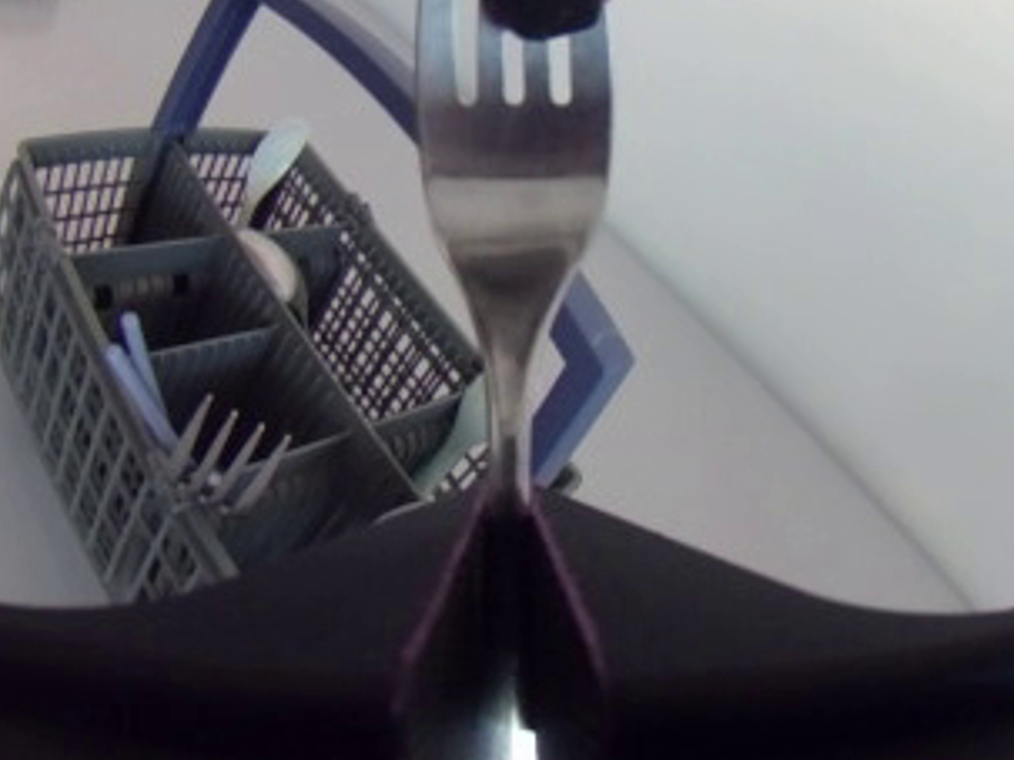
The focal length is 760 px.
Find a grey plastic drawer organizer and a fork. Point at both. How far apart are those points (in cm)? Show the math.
Grey plastic drawer organizer: at (379, 343), depth ≈ 34.6 cm
Fork: at (520, 135), depth ≈ 9.4 cm
Gap across the image ≈ 7.4 cm
Depth gap = 34.6 − 9.4 = 25.2 cm
Distance = √(gap across the image² + depth gap²) = √(7.4² + 25.2²) = 26.3 cm
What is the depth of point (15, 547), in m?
0.250
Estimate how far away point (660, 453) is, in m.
0.555
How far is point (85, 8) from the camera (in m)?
0.563
